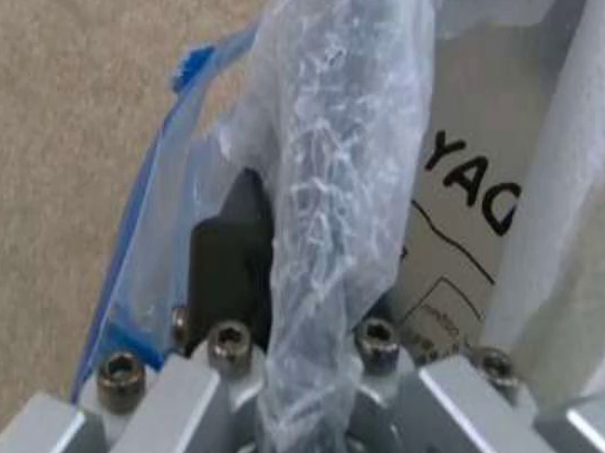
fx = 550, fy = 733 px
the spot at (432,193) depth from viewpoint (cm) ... 25
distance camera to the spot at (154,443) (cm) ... 7
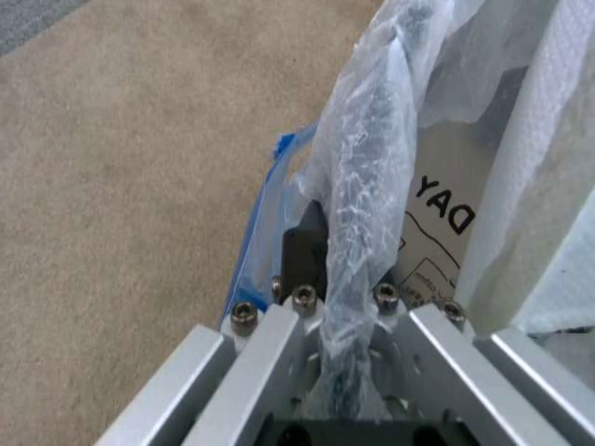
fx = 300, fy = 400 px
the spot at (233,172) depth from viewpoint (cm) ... 45
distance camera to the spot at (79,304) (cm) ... 34
